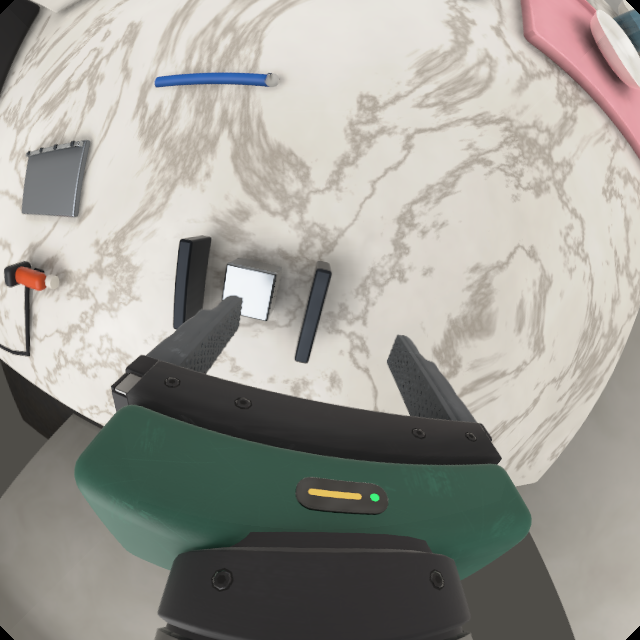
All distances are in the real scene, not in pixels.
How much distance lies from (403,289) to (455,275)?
6.7cm

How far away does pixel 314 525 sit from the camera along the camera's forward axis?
0.123ft

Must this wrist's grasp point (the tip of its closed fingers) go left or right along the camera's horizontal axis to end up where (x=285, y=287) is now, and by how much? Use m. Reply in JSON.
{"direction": "left", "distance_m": 0.036}

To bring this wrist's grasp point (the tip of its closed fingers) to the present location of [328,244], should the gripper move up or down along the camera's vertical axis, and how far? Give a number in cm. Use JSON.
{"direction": "up", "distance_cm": 8.6}

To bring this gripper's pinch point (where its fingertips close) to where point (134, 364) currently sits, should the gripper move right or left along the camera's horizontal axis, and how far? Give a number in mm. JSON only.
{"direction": "left", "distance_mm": 64}

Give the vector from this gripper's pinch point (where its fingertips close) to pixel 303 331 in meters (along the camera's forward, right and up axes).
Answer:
(0.049, -0.013, -0.002)

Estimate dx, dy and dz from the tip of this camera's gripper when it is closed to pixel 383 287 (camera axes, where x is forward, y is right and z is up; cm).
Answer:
(9.9, 7.1, 4.4)

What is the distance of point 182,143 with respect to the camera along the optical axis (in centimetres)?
22.3

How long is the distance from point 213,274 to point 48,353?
1.395 feet

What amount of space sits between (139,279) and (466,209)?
397 mm

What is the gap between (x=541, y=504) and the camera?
2.405 feet

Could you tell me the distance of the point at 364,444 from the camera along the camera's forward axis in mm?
62

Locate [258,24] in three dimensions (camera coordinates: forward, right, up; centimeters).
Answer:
(16.6, -7.2, 34.6)

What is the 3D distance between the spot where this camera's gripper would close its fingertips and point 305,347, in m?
0.058

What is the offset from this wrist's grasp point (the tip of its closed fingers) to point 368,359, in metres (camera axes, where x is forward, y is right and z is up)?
(0.130, 0.060, -0.039)

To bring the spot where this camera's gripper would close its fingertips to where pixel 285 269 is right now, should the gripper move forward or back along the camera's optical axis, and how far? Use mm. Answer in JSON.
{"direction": "forward", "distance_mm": 92}

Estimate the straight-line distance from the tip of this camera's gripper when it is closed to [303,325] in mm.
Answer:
49

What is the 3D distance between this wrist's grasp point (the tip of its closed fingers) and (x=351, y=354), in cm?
13.7

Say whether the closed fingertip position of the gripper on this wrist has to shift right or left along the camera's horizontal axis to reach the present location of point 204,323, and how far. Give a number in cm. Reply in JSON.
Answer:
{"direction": "left", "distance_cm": 5.6}

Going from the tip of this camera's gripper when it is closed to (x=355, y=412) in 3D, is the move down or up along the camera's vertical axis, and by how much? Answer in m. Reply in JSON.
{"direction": "down", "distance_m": 0.019}
